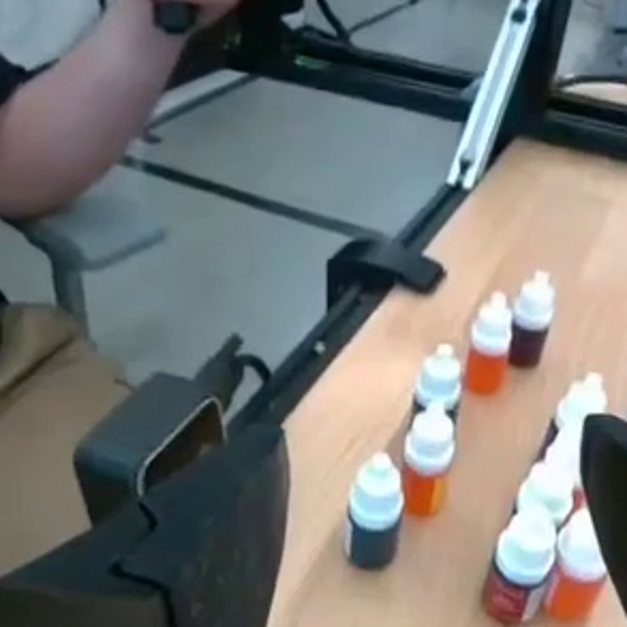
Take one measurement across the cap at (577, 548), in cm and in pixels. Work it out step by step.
Physical size ≈ 1.9 cm
Endpoints: (570, 520), (586, 578)
Apparent size = √((586 - 570)² + (578 - 520)²) = 60 px
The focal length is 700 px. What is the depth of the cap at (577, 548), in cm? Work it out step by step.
Distance from the camera = focal length × physical size / apparent size = 700 × 1.9 / 60 = 22.2 cm
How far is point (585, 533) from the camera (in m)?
0.213
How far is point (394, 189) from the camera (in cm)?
219.1
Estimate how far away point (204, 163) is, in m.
2.296
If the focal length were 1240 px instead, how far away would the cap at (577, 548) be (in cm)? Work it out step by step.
Distance from the camera = focal length × physical size / apparent size = 1240 × 1.9 / 60 = 39.3 cm
